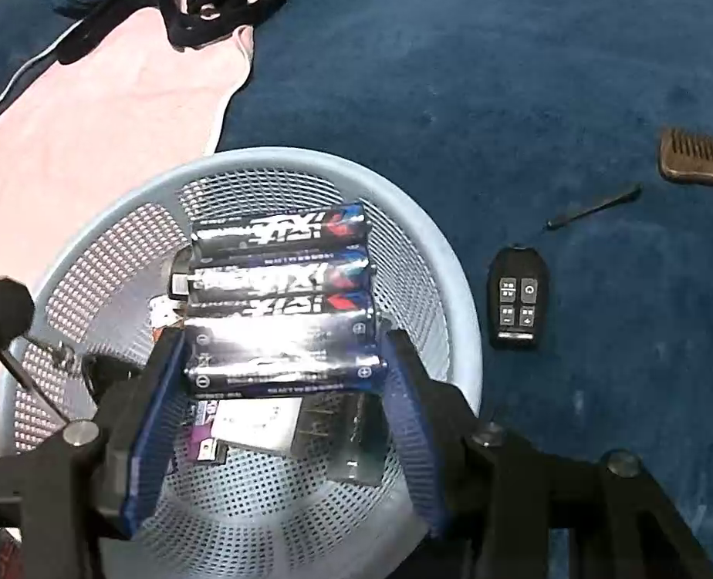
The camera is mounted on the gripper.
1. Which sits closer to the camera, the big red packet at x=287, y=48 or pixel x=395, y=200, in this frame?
Not in this picture.
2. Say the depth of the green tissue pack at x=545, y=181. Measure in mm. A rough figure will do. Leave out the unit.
Green tissue pack not found.
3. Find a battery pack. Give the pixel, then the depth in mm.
x=280, y=309, 115 millimeters
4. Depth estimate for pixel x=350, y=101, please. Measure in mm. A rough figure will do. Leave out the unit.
388
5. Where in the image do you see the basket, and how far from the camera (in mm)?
x=454, y=347, 187 millimeters
